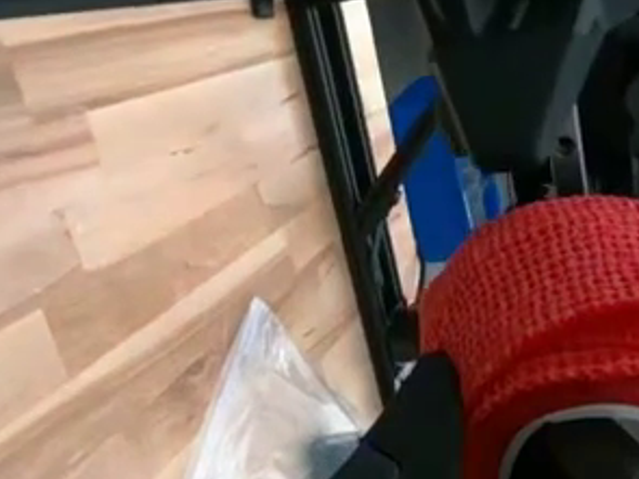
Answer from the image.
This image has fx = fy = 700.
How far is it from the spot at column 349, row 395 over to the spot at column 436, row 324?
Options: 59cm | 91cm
59cm
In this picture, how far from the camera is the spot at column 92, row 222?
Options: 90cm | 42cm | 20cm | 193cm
42cm
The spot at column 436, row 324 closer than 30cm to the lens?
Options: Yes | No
Yes
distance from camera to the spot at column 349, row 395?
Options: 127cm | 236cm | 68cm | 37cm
68cm
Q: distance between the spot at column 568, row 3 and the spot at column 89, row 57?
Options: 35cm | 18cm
35cm
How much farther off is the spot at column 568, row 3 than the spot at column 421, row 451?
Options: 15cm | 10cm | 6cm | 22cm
6cm
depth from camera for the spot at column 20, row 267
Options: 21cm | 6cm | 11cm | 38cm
38cm
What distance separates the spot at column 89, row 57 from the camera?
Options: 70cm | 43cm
43cm
